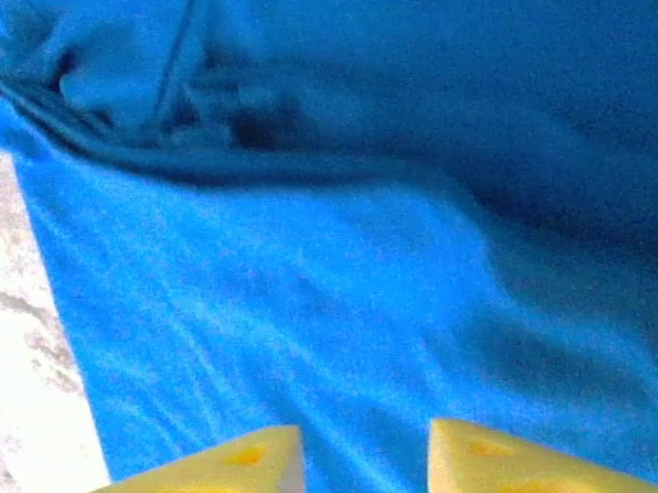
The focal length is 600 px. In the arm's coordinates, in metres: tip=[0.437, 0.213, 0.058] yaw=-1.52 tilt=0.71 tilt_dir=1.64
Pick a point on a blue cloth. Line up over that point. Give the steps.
Blue cloth: pixel (404, 286)
Spot straight below the gripper: (462, 361)
Offset right in the image ≈ -0.011 m
Offset up in the image ≈ 0.014 m
Image right, in the arm's axes = (cos(yaw), sin(yaw)) = (cos(-1.52), sin(-1.52)) = (0.051, -0.999)
Image up, in the arm's axes = (-sin(yaw), cos(yaw)) = (0.999, 0.051)
Move = offset right × image right + offset up × image up = -0.011 × (0.051, -0.999) + 0.014 × (0.999, 0.051) = (0.013, 0.012) m
Target = tip + move = (0.437, 0.213) + (0.013, 0.012) = (0.450, 0.225) m
Distance to move = √(0.013² + 0.012²) = 0.018 m
Already lined up (within 0.02 m)? 0.018 < 0.02, so yes
